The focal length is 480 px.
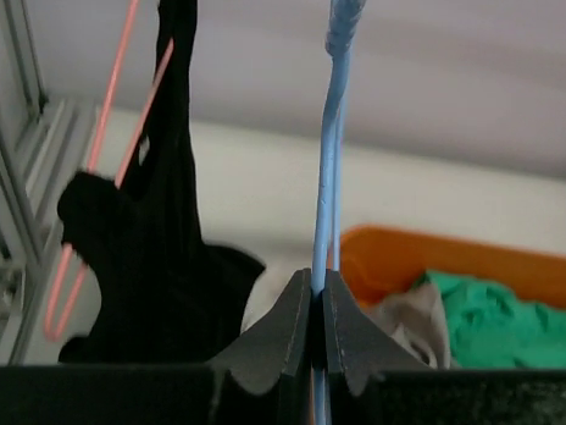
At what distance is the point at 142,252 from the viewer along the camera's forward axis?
1.375 feet

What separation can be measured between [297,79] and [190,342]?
18.27 inches

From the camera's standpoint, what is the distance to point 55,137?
73.0cm

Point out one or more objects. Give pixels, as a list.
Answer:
- hanger wire (332, 130)

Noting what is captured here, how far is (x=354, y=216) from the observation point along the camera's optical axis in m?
0.766

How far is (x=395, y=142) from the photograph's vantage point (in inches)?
35.71

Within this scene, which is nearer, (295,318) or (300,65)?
(295,318)

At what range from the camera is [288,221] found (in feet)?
2.400

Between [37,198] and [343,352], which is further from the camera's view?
[37,198]

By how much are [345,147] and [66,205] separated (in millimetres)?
655

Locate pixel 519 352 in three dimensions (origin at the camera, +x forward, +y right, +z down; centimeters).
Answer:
(51.1, 26.5, 15.7)

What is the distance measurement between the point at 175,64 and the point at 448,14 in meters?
0.475

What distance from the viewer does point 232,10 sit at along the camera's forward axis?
713mm

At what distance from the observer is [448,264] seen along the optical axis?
0.576 meters

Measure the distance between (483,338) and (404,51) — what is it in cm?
46.8

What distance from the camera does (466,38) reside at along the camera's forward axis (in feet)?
2.438

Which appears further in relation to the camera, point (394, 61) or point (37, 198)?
point (394, 61)

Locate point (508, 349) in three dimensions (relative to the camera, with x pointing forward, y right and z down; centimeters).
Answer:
(51.3, 25.2, 15.4)
